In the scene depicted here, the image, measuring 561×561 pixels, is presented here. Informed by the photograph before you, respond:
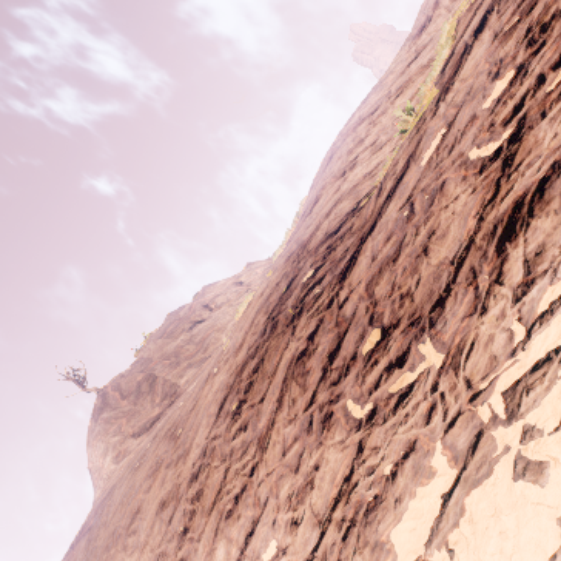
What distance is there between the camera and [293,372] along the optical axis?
772cm

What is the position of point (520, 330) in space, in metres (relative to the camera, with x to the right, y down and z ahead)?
(1.56, 0.34, 3.17)

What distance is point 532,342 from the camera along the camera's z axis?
117 inches

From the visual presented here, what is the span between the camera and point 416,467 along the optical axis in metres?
3.63

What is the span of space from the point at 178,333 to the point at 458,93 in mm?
28668

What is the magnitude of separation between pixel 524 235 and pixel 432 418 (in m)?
1.56

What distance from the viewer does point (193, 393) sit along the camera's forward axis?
50.1 feet

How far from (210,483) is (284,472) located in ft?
11.4

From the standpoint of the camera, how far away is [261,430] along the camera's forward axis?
8014 millimetres

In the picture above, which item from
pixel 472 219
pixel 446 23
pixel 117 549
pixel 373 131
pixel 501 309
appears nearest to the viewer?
pixel 501 309

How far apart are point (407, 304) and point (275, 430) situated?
3374 mm

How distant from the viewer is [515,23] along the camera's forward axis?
5.93m

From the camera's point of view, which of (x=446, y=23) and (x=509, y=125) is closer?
(x=509, y=125)

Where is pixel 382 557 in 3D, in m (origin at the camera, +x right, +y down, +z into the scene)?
(0.78, 2.10, 3.52)

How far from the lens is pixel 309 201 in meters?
13.5

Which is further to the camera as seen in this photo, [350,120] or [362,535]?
[350,120]

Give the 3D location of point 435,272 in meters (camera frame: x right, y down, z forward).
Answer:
(1.57, -0.07, 5.01)

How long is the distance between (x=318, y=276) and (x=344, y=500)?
468cm

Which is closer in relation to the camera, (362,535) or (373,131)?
(362,535)

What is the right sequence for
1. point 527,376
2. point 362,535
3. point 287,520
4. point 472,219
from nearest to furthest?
1. point 527,376
2. point 362,535
3. point 472,219
4. point 287,520

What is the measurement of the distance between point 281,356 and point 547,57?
18.5 ft

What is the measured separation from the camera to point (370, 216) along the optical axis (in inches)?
321

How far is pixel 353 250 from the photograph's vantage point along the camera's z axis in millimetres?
7731
